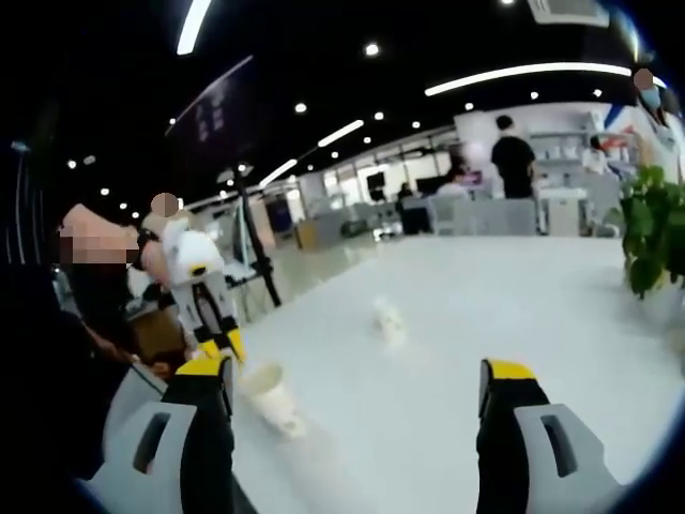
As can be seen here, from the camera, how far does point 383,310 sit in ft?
1.443

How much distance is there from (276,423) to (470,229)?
1149 millimetres

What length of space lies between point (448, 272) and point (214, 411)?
739 millimetres

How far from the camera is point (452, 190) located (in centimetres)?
216.7

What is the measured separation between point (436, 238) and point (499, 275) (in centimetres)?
60.8

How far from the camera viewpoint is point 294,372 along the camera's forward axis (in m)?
0.408

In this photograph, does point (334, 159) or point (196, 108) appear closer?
point (196, 108)

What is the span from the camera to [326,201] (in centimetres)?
553.4

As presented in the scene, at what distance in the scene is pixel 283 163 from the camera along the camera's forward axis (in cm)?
515.7

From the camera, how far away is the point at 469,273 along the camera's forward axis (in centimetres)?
64.9

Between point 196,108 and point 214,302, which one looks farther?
point 196,108

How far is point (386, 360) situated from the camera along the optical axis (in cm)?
39.3

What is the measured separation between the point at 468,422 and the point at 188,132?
44.44 inches

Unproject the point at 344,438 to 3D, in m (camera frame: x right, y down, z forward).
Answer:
(-0.015, 0.245, 0.243)

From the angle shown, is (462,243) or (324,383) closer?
(324,383)

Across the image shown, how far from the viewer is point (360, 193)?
18.210 ft

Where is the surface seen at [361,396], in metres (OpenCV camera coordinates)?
(0.010, 0.218, 0.319)

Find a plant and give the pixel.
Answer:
[653, 236]
